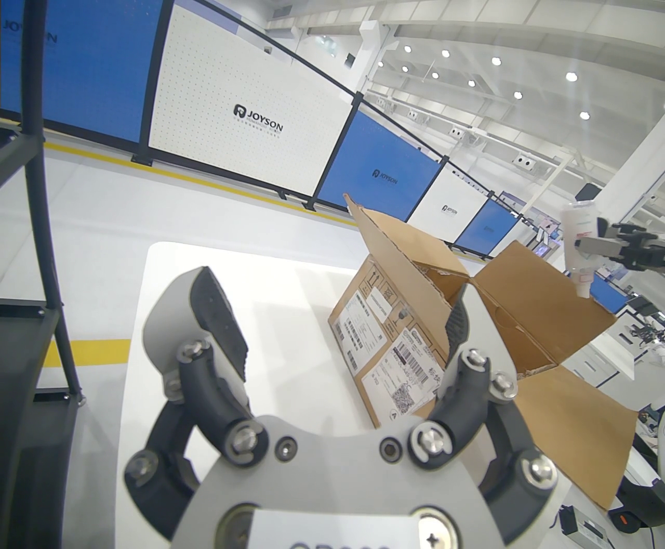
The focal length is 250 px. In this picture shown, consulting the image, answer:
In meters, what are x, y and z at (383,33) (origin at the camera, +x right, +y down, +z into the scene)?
(0.952, -5.280, 5.145)

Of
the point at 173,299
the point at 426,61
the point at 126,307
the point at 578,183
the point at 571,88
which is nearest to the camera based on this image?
the point at 173,299

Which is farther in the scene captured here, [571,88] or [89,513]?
[571,88]

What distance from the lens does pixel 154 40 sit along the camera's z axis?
143.7cm

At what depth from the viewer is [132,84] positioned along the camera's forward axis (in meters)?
1.538

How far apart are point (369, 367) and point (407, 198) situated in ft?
10.234

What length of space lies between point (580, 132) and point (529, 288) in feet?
22.193

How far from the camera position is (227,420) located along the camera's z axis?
65mm

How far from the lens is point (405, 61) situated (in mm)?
5801

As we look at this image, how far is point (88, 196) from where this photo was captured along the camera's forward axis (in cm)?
130.1

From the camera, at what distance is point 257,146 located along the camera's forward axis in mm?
2095

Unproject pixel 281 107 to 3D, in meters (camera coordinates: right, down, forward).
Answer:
(-0.470, -1.356, 1.970)

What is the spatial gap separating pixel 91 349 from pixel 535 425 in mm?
1166

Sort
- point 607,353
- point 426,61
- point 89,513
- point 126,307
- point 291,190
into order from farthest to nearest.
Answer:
point 426,61
point 291,190
point 607,353
point 126,307
point 89,513

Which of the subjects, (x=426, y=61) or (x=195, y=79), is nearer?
(x=195, y=79)

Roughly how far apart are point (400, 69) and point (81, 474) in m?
8.158

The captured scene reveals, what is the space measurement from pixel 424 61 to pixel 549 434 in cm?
756.9

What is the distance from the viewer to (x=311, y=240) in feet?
7.047

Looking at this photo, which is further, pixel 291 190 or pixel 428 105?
pixel 428 105

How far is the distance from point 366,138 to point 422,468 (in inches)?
109.13

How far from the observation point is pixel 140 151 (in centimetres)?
179.0

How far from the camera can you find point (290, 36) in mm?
5613

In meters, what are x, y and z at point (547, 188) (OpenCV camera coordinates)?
(4.439, -1.829, 5.059)
